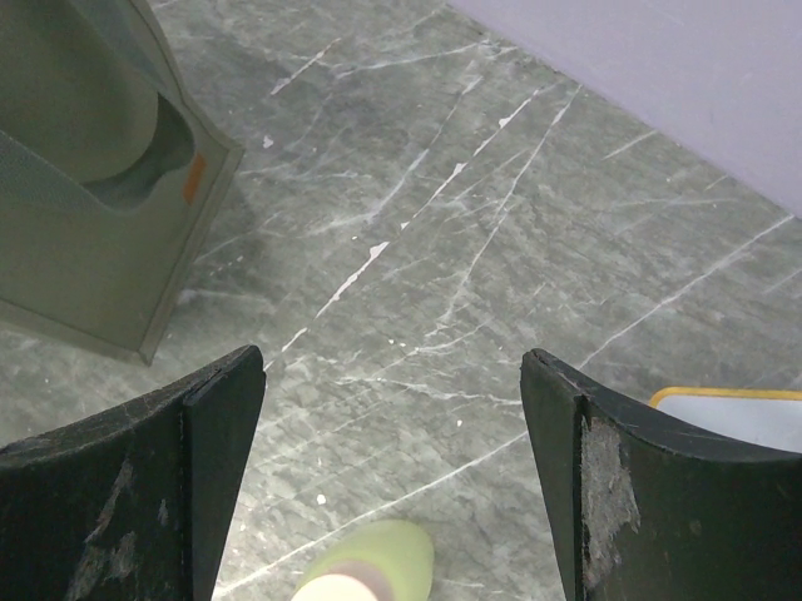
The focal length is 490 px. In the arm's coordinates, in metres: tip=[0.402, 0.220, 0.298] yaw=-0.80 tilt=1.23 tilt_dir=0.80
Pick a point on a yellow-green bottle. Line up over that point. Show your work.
Yellow-green bottle: at (382, 562)
Where the gripper would land: (431, 432)
Offset right in the image ≈ -0.024 m
Offset up in the image ≈ -0.080 m
Image right, in the arm's axes = (cos(yaw), sin(yaw)) = (cos(-0.80), sin(-0.80)) = (0.697, -0.717)
Image up, in the arm's axes = (-sin(yaw), cos(yaw)) = (0.717, 0.697)
Move = offset right · image right + offset up · image up = -0.024 · (0.697, -0.717) + (-0.080) · (0.717, 0.697) = (-0.074, -0.039) m
New position = tip + move = (0.402, 0.220) + (-0.074, -0.039) = (0.328, 0.181) m
Length of the move = √((-0.074)² + (-0.039)²) = 0.084 m
Already lined up (within 0.02 m)? 0.084 ≥ 0.02, so no
